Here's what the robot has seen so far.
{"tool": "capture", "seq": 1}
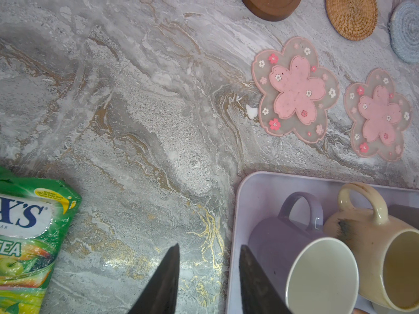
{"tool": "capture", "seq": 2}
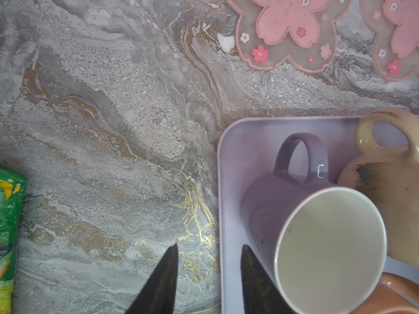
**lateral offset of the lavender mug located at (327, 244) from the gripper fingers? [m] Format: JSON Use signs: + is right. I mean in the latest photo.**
{"right_m": 0.11}

